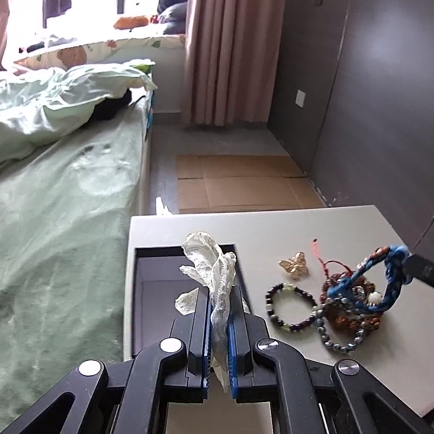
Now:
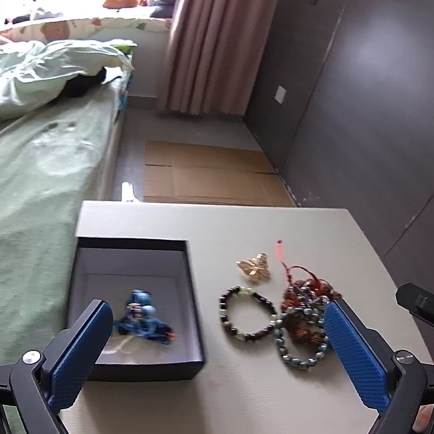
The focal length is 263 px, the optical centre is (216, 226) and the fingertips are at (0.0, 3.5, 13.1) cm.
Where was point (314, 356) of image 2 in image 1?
[353, 341]
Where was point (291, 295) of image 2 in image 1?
[329, 288]
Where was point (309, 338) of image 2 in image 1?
[348, 325]
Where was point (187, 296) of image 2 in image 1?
[239, 294]
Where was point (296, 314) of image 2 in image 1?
[334, 303]
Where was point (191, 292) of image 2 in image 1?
[243, 290]
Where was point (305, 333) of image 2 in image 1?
[343, 320]
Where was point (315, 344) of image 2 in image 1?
[353, 330]
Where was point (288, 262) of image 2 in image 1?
[324, 258]
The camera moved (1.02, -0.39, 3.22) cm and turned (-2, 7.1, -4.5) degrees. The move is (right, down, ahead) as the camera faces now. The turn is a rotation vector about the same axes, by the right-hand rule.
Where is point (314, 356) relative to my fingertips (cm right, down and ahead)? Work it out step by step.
Match in image 1: (353, 341)
Lens distortion: too large to triangulate
Depth by eye ≈ 23.8 cm
Right of the camera ≈ 10.3 cm
Down from the camera ≈ 13.7 cm
Offset = (right, down, depth) − fingertips = (10.3, 13.7, 23.8) − (0.0, 3.5, 13.1) = (10.3, 10.2, 10.7) cm
If I closed now, would that point be between the fingertips? no
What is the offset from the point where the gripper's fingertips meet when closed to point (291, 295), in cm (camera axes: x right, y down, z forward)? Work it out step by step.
Match in image 1: (329, 288)
Lens distortion: too large to triangulate
Depth by eye ≈ 27.2 cm
Right of the camera ≈ 8.2 cm
Down from the camera ≈ 7.6 cm
Offset = (right, down, depth) − fingertips = (8.2, 7.6, 27.2) − (0.0, 3.5, 13.1) = (8.2, 4.1, 14.1) cm
If I closed now, would that point be between the fingertips? no
